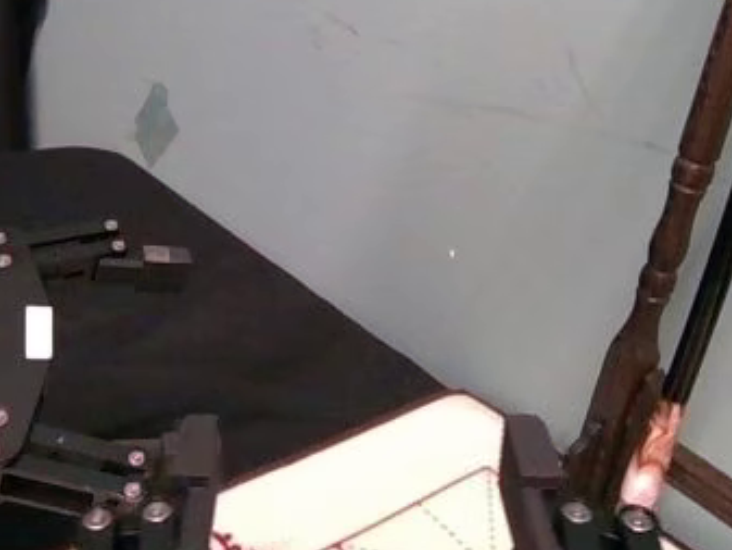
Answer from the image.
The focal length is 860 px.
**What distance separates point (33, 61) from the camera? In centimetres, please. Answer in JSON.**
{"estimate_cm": 88.2}

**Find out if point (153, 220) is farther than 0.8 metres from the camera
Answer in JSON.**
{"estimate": false}

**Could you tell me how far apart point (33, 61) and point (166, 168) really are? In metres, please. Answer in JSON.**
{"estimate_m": 0.280}

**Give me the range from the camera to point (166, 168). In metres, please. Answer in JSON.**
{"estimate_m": 0.723}

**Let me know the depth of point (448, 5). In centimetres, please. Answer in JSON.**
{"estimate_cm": 46.9}

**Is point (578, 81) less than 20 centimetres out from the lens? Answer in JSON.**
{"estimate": false}

